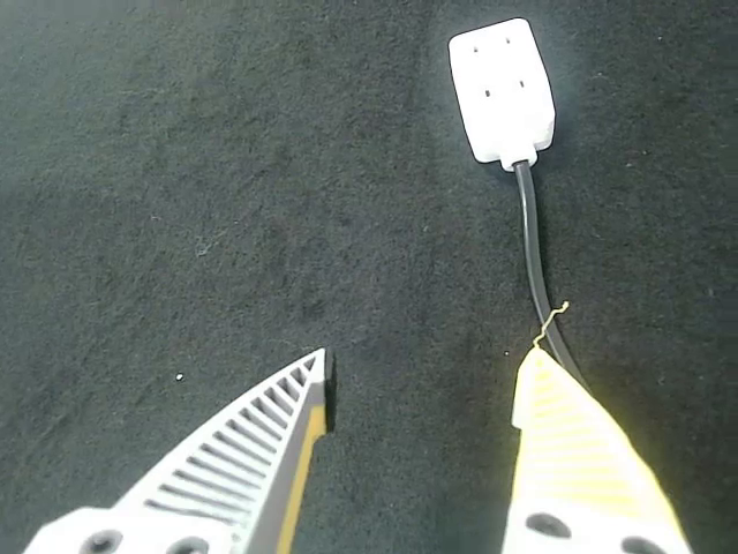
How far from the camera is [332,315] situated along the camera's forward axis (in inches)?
7.55

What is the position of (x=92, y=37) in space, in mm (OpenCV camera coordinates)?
(-148, -131, 295)

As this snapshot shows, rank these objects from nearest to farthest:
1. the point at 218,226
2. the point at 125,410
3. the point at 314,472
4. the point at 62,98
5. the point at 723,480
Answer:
the point at 723,480 < the point at 314,472 < the point at 125,410 < the point at 218,226 < the point at 62,98

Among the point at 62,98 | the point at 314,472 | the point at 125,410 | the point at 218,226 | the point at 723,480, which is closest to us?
the point at 723,480

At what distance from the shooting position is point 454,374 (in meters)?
0.172

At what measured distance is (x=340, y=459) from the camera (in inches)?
6.72

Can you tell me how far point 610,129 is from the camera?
0.192 metres

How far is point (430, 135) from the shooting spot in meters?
0.211

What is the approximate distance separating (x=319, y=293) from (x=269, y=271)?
24 millimetres

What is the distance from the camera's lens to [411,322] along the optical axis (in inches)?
7.18

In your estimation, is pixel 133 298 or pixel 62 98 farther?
pixel 62 98

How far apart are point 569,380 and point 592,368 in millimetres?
56

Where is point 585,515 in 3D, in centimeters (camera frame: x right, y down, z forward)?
(3.2, 3.5, 7.5)

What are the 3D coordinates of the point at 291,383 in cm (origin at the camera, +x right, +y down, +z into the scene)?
(-1.4, 2.4, 11.1)

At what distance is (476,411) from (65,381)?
0.527ft

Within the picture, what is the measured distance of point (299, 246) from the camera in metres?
0.207

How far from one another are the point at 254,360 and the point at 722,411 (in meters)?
0.148

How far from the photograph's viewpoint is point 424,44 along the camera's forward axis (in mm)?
231

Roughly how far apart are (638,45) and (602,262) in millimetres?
94

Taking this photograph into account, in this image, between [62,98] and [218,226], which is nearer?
[218,226]

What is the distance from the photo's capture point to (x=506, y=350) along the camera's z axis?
0.559 feet

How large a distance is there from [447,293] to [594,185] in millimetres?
64

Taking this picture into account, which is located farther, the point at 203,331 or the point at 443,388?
the point at 203,331
